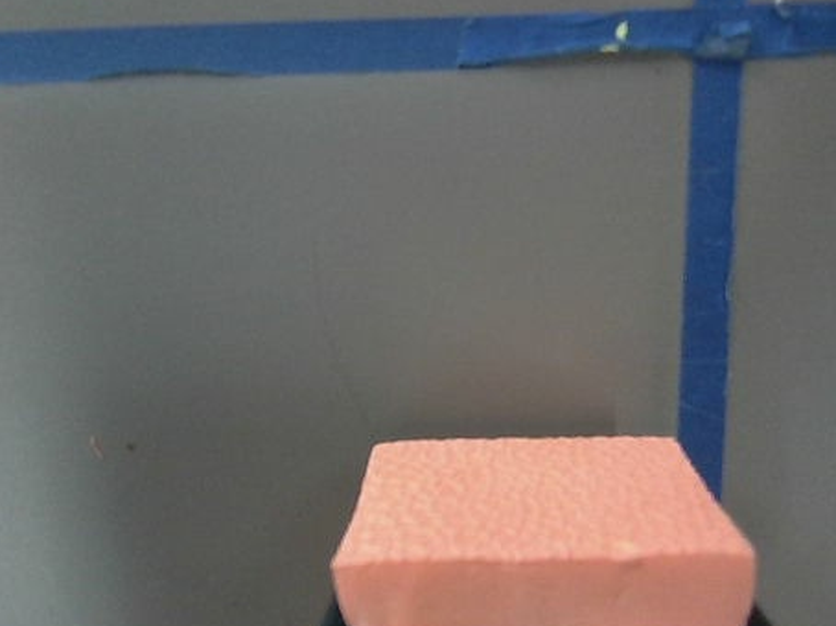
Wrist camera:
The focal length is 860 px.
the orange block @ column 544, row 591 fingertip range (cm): 3.7
